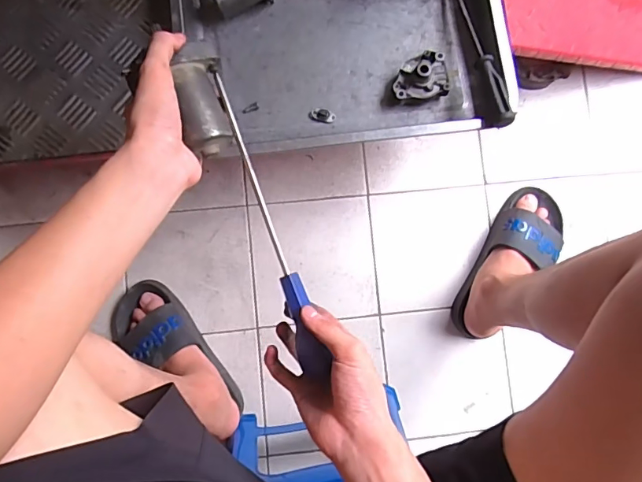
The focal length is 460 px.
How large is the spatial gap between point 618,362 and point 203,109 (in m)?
0.359

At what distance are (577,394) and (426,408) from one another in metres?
0.460

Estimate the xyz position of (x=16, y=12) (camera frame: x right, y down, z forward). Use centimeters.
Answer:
(-38.2, -28.7, 57.6)

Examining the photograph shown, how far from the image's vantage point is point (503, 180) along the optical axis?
76.6cm

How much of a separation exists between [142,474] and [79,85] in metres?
0.468

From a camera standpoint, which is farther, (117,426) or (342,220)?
(342,220)

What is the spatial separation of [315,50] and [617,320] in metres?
0.457

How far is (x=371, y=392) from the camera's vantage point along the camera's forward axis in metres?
0.355

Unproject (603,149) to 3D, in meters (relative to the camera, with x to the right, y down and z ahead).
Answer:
(0.477, -0.155, 0.773)

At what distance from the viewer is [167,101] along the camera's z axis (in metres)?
0.357

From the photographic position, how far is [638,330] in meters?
0.286

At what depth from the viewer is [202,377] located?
24.70 inches

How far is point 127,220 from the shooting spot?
32.7 centimetres

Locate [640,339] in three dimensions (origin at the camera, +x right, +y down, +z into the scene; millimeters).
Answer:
(198, 61, 284)

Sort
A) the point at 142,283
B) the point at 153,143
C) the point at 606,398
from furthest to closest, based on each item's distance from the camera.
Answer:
the point at 142,283 → the point at 153,143 → the point at 606,398

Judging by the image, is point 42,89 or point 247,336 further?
point 247,336

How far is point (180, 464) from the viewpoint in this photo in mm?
370

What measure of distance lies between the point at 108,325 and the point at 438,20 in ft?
2.144

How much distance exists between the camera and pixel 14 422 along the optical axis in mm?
269

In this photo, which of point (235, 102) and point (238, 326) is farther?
point (238, 326)

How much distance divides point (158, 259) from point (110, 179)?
0.438m

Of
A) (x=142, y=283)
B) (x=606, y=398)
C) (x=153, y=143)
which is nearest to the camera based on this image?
(x=606, y=398)

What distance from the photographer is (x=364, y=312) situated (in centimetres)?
74.9
